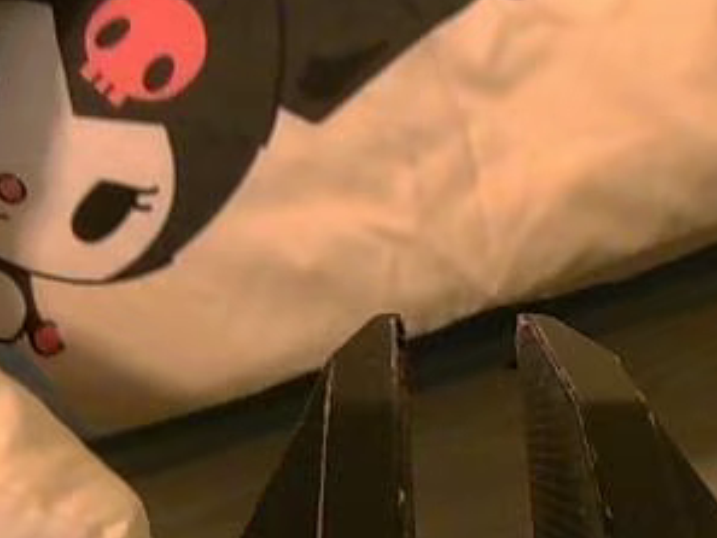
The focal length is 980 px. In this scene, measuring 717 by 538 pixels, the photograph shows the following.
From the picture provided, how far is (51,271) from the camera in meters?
0.309

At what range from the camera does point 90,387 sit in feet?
1.049

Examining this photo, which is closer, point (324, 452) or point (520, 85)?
point (324, 452)

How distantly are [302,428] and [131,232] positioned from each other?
22.5cm

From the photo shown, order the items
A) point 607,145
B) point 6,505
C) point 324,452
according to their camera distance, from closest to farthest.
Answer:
point 324,452 < point 6,505 < point 607,145

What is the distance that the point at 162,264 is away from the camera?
304 millimetres

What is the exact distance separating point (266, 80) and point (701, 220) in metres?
0.139

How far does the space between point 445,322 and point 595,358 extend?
8.55 inches

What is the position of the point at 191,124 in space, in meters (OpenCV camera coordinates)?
(-0.051, -0.044, 0.302)

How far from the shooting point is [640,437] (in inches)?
3.30

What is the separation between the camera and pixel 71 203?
1.004 ft

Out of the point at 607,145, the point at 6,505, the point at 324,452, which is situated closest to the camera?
the point at 324,452

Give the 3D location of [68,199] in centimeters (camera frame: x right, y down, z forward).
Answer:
(-8.9, -2.1, 30.6)

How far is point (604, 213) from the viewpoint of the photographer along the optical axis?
11.53 inches

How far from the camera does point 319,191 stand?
0.291m

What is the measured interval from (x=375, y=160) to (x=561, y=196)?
5.5 cm

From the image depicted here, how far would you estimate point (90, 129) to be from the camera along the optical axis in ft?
1.002

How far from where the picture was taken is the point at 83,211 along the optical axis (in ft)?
1.003

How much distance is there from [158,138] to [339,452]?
9.16 inches

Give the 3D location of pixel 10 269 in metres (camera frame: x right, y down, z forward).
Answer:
(-0.108, 0.000, 0.310)

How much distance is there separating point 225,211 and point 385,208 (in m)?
0.048

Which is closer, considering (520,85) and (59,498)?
(59,498)

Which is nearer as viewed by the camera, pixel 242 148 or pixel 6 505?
pixel 6 505
